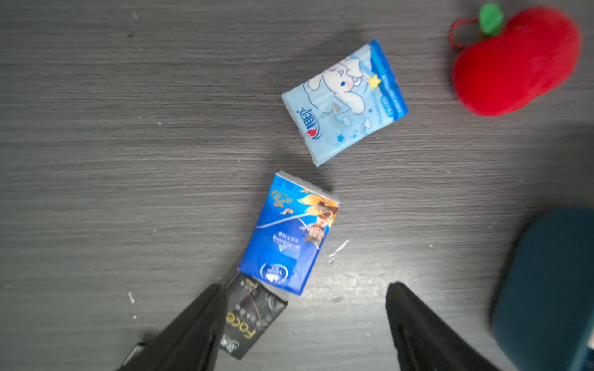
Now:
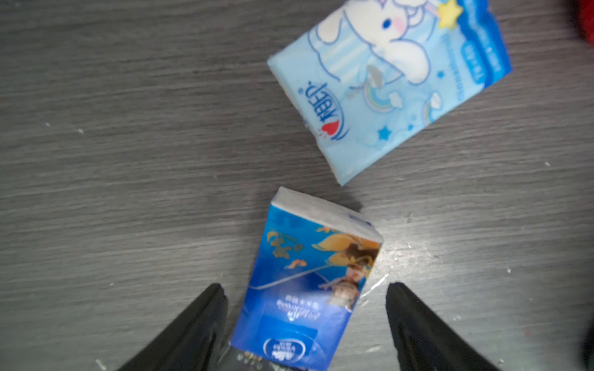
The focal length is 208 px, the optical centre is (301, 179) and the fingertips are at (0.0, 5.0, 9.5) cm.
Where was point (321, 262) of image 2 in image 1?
[302, 211]
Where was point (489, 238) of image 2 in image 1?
[416, 220]
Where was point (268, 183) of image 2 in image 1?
[272, 168]
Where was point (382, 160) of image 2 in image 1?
[346, 160]
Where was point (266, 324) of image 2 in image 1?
[264, 252]
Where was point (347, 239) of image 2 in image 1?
[318, 198]
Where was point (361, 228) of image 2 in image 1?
[327, 195]
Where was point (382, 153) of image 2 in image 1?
[340, 149]
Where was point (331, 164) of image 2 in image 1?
[311, 153]
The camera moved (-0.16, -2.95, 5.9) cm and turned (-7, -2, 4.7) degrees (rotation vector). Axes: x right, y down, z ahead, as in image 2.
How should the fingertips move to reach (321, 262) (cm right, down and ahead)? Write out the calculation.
Match in image 1: (302, 211)
Lens distortion: small
With the camera's turn undone = (302, 211) rotated by (7, 2, -4.7) degrees = (311, 185)
Shift in y = 185 - 262 = -77 px
Pixels from centre = 185 - 179 = 6 px
Depth = (focal length × move down - pixels from centre × move ahead) / shift = (208 × (-2.95) - 6 × 5.9) / (-77) = (-613.6 - 35.4) / (-77) = -649 / (-77) = 8.4 cm
Right of the camera ≈ 0.8 cm
Down from the camera ≈ 3.2 cm
From the fingertips = (right, down, depth) - fingertips = (0.8, 3.2, 8.4) - (0.0, 5.0, 9.5) = (0.8, -1.8, -1.1) cm
Between the fingers? no
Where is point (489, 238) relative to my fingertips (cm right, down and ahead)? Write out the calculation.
Match in image 1: (416, 220)
Lens distortion: small
With the camera's turn undone = (416, 220) rotated by (7, 2, -4.7) degrees = (426, 185)
Shift in x = 426 - 489 = -63 px
Pixels from centre = 426 - 301 = 125 px
Depth = (focal length × move right - pixels from centre × move ahead) / shift = (208 × (-0.16) - 125 × 5.9) / (-63) = (-33.28 - 737.5) / (-63) = -770.78 / (-63) = 12.2 cm
Right of the camera ≈ 11.1 cm
Down from the camera ≈ 3.2 cm
From the fingertips = (right, down, depth) - fingertips = (11.1, 3.2, 12.2) - (0.0, 5.0, 9.5) = (11.1, -1.8, 2.7) cm
Between the fingers? no
